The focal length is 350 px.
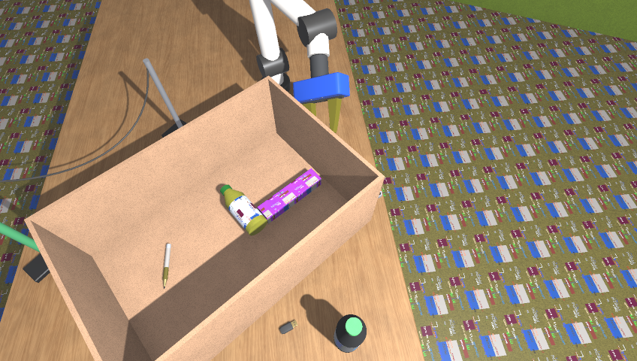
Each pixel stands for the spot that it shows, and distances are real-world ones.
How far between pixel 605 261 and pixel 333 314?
1.607 metres

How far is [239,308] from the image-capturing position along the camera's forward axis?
0.650 m

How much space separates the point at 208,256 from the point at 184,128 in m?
0.315

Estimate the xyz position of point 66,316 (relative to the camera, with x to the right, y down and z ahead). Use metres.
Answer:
(-0.576, 0.310, 0.799)

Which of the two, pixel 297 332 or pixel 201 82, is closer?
pixel 297 332

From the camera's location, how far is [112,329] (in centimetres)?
67.4

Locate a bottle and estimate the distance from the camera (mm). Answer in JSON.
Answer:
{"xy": [243, 210], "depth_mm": 871}

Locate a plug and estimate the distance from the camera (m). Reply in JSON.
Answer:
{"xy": [288, 327], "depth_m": 0.780}

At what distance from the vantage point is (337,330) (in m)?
0.669

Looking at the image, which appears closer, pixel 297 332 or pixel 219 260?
pixel 297 332

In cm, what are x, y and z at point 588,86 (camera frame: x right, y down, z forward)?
(175.3, -60.7, 227.0)

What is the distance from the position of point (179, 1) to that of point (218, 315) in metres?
1.315

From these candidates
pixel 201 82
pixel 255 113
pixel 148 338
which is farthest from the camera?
pixel 201 82

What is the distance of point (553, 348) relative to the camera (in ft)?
4.869

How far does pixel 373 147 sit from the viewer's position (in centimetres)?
201.6

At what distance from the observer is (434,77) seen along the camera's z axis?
7.582ft

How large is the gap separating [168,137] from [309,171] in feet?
1.186

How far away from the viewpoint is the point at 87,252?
848 millimetres

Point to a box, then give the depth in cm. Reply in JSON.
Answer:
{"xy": [289, 195], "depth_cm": 91.6}

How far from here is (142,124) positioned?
42.77 inches
